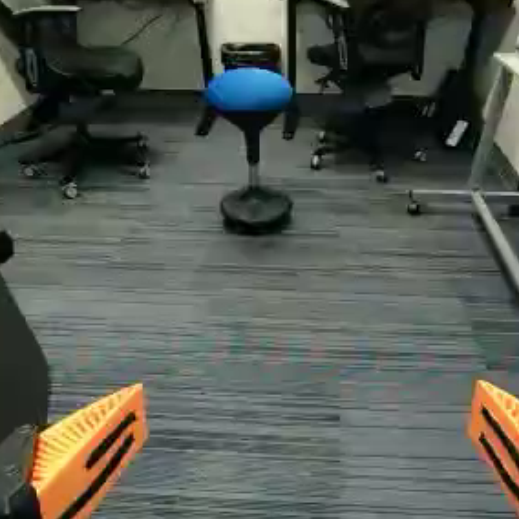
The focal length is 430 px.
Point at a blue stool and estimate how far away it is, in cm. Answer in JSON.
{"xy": [247, 95], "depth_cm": 150.9}
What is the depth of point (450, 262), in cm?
172.8
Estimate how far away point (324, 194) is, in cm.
214.4
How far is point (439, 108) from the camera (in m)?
2.739
